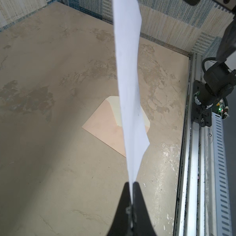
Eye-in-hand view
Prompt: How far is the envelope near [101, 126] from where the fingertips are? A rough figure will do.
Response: Roughly 29 centimeters.

